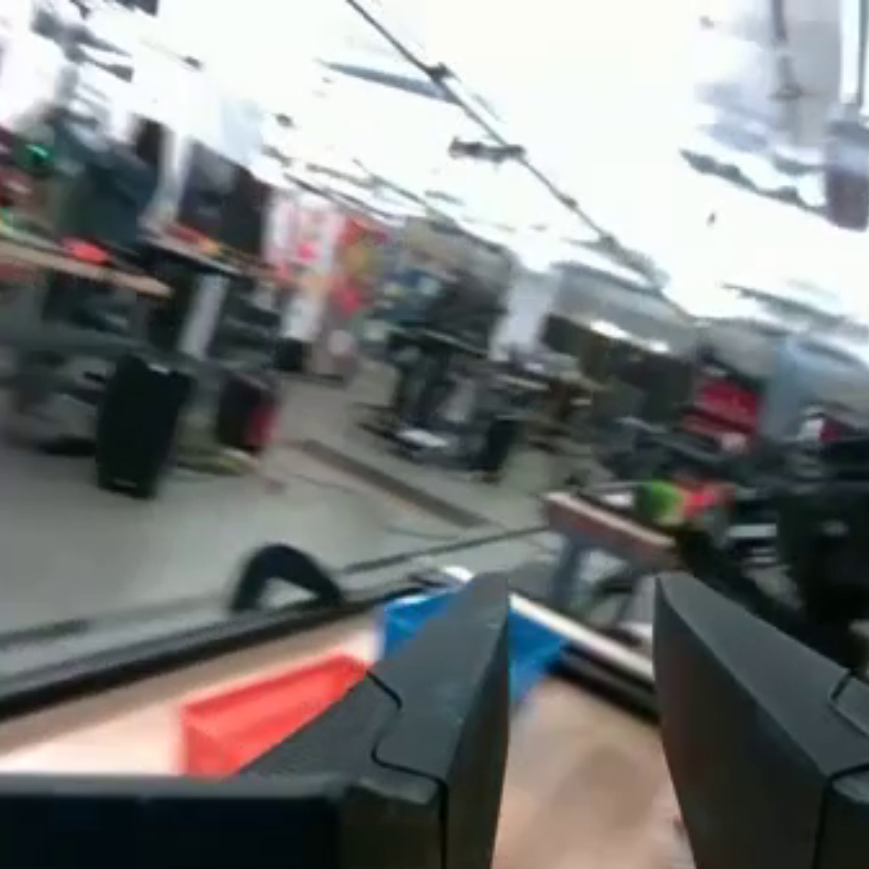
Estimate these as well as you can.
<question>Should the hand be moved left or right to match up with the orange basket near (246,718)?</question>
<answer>left</answer>
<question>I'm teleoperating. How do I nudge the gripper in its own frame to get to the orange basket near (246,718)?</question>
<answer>left 15.9 cm; down 23.1 cm; forward 29.1 cm</answer>
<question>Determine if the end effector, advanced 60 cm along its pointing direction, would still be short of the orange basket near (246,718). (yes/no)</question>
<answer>no</answer>
